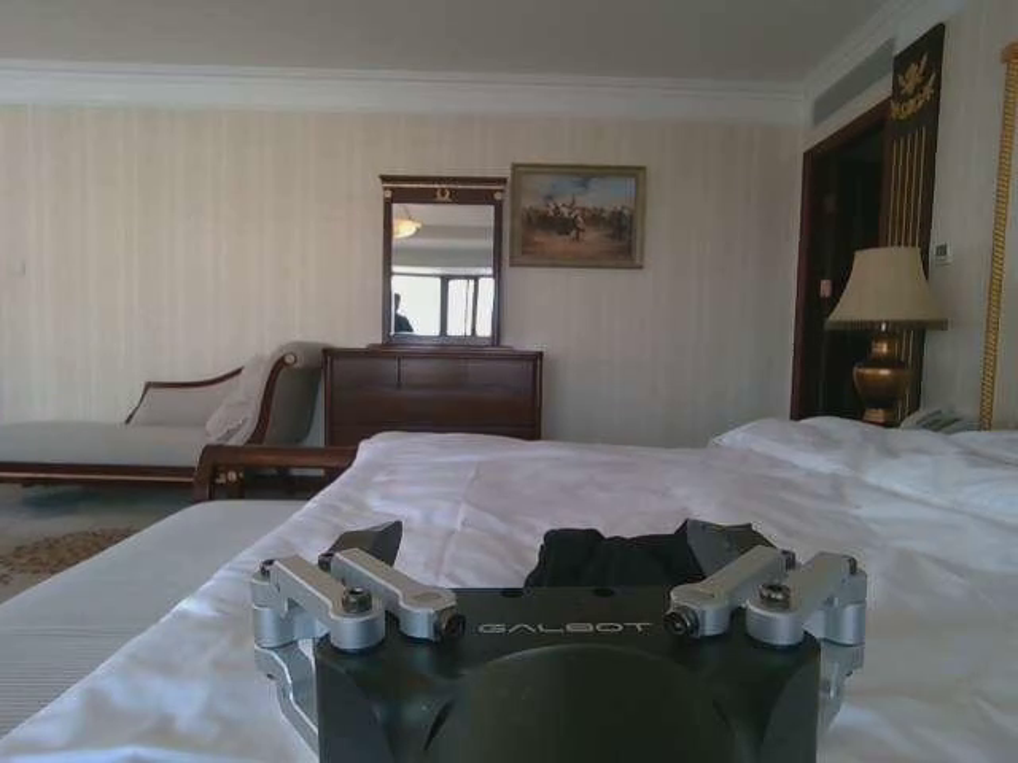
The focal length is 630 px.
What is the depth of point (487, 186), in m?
3.59
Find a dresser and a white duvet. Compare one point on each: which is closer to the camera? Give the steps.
Dresser: pixel (482, 390), depth: about 325.2 cm
White duvet: pixel (920, 504), depth: about 100.1 cm
Depths: 100.1 < 325.2
Closer to the camera: white duvet
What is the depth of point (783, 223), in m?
3.70
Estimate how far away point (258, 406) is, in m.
2.99
